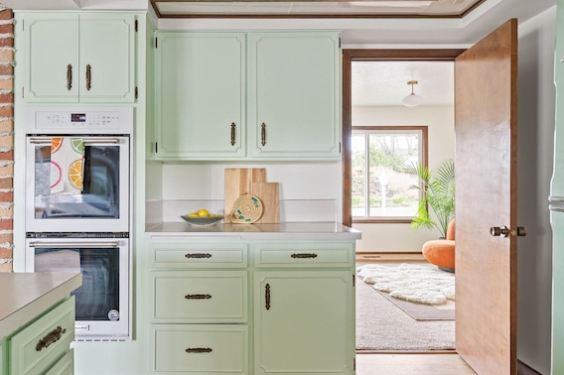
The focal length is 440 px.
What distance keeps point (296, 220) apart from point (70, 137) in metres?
1.54

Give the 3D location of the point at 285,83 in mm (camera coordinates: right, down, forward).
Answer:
(22, -665, 2842)

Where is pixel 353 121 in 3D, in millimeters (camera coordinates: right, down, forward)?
(1185, -1087, 7305)

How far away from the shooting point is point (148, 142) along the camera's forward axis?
268 cm

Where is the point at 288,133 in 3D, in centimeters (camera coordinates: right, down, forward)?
(4, -35, 285)

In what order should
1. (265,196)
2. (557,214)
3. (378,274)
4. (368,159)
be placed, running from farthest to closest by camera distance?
(368,159), (378,274), (265,196), (557,214)

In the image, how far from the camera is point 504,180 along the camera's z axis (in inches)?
92.8

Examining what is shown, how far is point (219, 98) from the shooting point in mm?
2822

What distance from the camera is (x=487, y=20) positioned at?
2733 millimetres

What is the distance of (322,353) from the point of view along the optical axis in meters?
2.55

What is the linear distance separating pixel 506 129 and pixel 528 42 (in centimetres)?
79

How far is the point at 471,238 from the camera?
282 cm

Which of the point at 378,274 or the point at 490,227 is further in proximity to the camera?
the point at 378,274

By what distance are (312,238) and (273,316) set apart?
50 cm

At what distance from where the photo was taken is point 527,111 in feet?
9.11

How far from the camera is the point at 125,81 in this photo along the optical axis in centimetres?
256

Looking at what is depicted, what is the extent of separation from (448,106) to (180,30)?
18.3ft

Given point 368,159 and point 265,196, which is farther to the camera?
point 368,159

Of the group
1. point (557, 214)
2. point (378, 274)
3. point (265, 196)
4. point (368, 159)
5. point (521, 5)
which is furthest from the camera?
point (368, 159)

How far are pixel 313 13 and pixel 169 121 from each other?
114 centimetres

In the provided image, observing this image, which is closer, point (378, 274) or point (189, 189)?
point (189, 189)

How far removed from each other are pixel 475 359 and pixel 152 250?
2084 mm

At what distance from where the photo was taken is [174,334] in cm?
253
